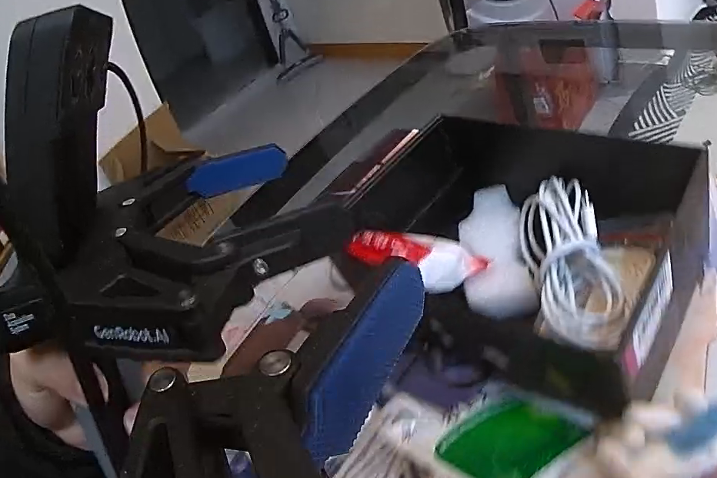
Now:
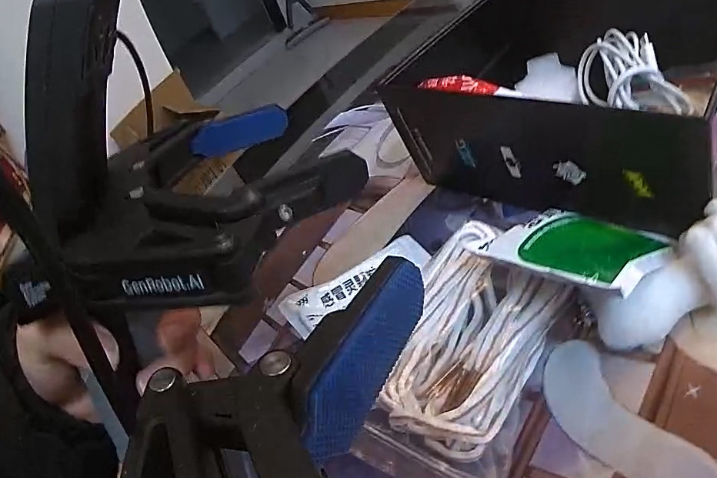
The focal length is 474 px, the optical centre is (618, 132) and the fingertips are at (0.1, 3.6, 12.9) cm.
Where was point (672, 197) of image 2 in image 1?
[592, 398]
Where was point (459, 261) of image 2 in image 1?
[383, 442]
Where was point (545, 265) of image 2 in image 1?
[458, 470]
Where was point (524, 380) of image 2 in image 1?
out of view
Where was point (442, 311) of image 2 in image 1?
[375, 476]
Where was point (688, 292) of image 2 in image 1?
out of view
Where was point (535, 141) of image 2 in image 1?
[458, 328]
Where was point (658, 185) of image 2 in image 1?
[578, 385]
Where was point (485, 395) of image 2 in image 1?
out of view
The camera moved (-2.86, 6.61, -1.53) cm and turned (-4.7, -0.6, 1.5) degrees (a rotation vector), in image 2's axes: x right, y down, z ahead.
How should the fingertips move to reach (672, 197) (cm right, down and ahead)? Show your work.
Same point in image 1: (592, 398)
Lens distortion: too large to triangulate
Depth ≈ 19.2 cm
Right of the camera = (x - centre x) × depth / focal length = (672 - 618) × 19.2 / 474 = 2.2 cm
Down from the camera = (y - centre y) × depth / focal length = (197 - 132) × 19.2 / 474 = 2.6 cm
From the fingertips = (right, down, depth) - fingertips = (2.2, 2.6, 19.2) - (0.1, 3.6, 12.9) = (2.1, -1.0, 6.3) cm
Between the fingers? no
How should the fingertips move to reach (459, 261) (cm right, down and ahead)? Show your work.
Same point in image 1: (383, 442)
Lens distortion: too large to triangulate
Depth ≈ 18.1 cm
Right of the camera ≈ -6.5 cm
Down from the camera ≈ 5.3 cm
From the fingertips = (right, down, depth) - fingertips = (-6.5, 5.3, 18.1) - (0.1, 3.6, 12.9) = (-6.6, 1.7, 5.2) cm
Between the fingers? no
